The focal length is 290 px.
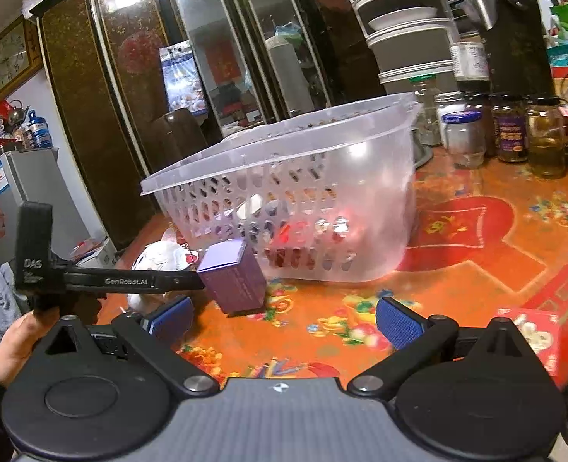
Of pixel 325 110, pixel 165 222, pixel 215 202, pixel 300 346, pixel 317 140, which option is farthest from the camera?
pixel 165 222

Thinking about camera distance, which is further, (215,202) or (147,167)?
(147,167)

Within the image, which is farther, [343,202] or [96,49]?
[96,49]

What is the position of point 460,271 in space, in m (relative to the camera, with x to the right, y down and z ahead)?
(0.141, 0.032, 0.198)

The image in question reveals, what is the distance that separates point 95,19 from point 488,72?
5.001 feet

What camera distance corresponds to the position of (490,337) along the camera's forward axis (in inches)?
2.65

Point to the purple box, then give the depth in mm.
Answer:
[234,277], 225 mm

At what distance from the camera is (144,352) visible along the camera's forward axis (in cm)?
6.6

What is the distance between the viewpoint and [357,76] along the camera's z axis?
125.0 centimetres

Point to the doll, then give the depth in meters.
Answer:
[161,255], 0.271 meters

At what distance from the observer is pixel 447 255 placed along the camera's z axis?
0.725 ft

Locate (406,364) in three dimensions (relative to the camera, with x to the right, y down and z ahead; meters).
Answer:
(0.031, 0.034, 0.063)

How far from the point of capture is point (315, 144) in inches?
6.57

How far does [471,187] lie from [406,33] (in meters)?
0.406

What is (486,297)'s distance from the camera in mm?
163

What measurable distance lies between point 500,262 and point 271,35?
134.2 cm

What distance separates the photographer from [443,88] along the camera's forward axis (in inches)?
18.48

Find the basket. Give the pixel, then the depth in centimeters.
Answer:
(289, 188), 20.5 centimeters

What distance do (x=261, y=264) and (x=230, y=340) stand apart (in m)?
0.080

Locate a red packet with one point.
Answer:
(536, 331)

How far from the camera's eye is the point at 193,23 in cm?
101.3
